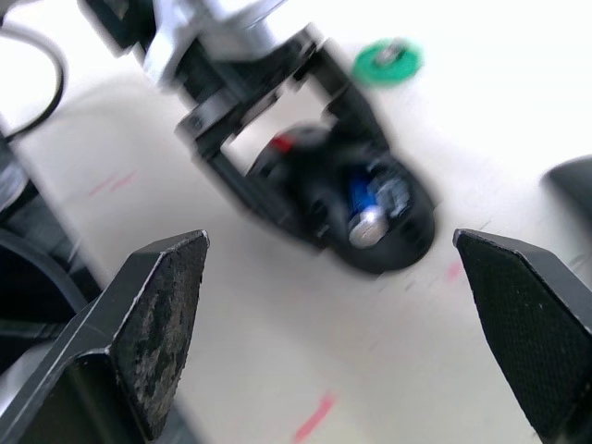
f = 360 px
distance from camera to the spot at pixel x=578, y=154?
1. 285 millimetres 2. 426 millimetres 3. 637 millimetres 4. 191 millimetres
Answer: 4
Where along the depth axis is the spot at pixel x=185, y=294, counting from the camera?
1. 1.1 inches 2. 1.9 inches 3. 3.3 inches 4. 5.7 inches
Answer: 3
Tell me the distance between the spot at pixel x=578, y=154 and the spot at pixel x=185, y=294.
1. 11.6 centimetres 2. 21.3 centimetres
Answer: 2
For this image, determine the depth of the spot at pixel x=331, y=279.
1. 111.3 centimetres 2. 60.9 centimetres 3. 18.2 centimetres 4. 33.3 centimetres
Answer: 3
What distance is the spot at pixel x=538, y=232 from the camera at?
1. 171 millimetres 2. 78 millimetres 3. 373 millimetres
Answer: 1
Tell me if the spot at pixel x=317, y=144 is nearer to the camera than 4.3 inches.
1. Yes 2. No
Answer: 2
